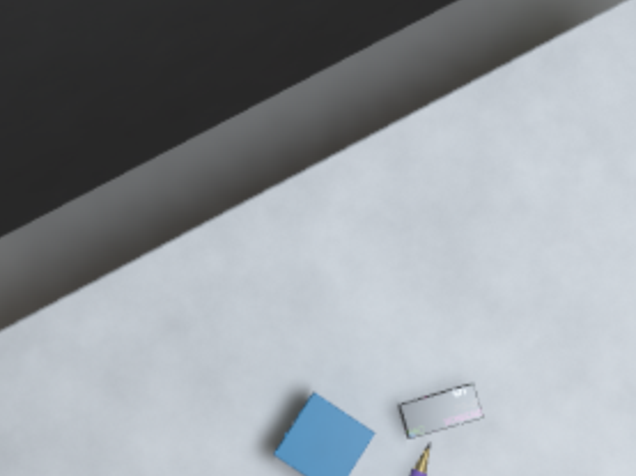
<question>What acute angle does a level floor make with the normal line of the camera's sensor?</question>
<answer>82 degrees.</answer>
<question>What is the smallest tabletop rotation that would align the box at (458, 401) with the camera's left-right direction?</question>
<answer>16 degrees.</answer>
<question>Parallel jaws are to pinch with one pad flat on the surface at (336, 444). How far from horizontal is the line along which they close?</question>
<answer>90 degrees.</answer>
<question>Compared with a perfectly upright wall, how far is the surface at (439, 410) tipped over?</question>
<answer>89 degrees.</answer>
